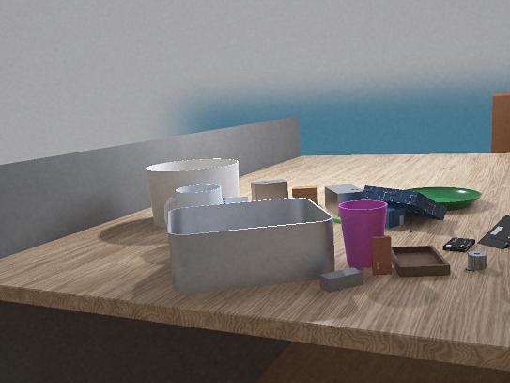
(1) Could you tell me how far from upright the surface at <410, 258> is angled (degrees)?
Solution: 90 degrees
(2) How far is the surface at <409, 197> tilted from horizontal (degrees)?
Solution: 62 degrees
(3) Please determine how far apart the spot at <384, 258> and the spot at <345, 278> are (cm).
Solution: 9.2 cm
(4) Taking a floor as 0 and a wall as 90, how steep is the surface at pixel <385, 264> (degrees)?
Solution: 90 degrees
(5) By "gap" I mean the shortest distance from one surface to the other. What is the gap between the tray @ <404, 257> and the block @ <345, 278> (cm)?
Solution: 6.8 cm
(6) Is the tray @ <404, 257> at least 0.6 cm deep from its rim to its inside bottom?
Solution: Yes
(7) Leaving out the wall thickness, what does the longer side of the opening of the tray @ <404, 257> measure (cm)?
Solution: 11.0 cm
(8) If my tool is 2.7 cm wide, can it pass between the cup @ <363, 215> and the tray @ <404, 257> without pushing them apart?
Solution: No
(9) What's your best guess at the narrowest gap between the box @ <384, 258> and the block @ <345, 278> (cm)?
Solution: 3.9 cm
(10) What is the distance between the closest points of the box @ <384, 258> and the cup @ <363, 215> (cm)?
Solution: 2.0 cm
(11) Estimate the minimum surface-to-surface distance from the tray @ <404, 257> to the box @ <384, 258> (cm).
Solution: 1.1 cm
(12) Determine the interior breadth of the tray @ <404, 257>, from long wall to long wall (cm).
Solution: 6.9 cm
